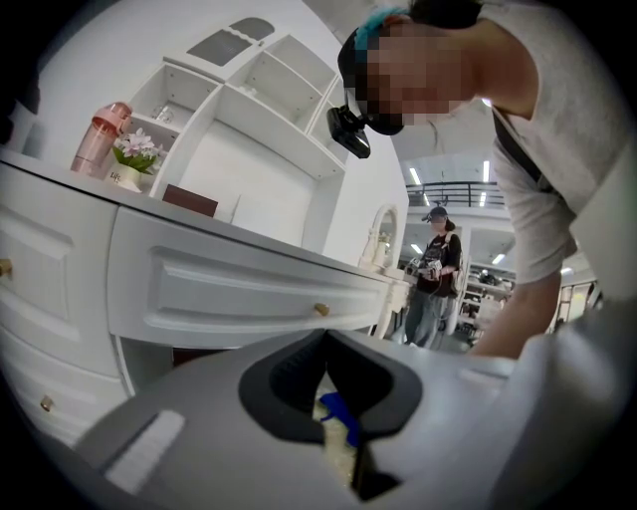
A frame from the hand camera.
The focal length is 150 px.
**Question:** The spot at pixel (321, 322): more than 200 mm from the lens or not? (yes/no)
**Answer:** yes

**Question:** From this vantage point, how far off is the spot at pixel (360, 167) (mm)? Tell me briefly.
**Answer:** Its depth is about 1202 mm.

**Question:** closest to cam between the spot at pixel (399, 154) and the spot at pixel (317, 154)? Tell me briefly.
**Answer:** That would be the spot at pixel (317, 154).

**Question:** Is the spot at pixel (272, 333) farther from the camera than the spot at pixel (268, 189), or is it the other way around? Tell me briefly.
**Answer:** Farther: the spot at pixel (268, 189)

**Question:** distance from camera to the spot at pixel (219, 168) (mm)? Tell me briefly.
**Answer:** The camera is 566 mm from the spot at pixel (219, 168).

